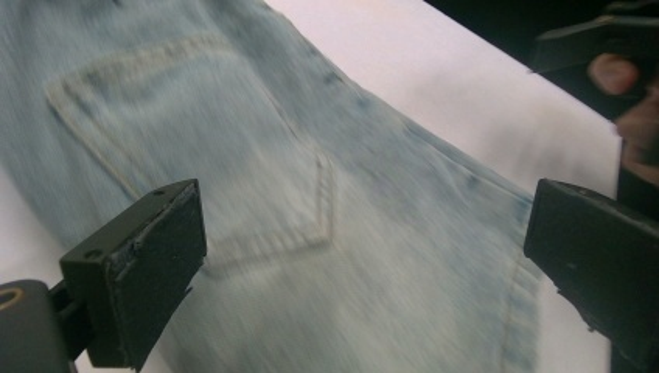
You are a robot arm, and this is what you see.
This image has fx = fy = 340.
depth of the point at x=561, y=210: 8.5 cm
farther from viewpoint the point at x=428, y=84 vs the point at x=216, y=94: the point at x=428, y=84
camera proximity the point at x=474, y=53 vs the point at x=443, y=171: the point at x=443, y=171
